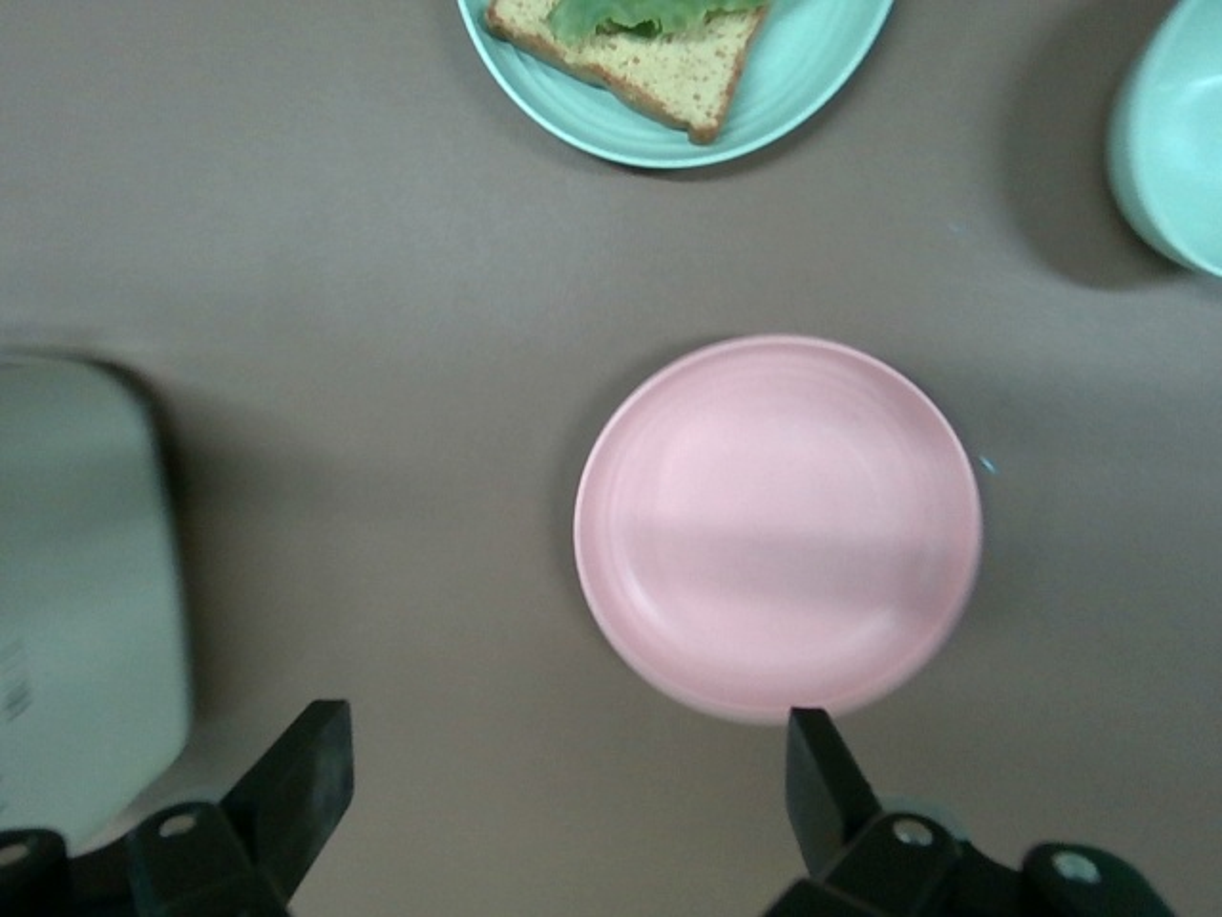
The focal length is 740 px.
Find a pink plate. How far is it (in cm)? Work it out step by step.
Pixel: (778, 520)
Edge pixels: (575, 529), (980, 529)
Span in the image = 980 − 575 = 405 px
Real span ≈ 20.3 cm
Distance from the camera = focal length × real span / span in the image = 740 × 20.3 / 405 = 37.1 cm
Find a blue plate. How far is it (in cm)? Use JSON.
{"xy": [812, 42], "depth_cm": 33.4}
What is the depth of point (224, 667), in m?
0.438
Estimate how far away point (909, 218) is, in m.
0.354
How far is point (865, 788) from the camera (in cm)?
12.0
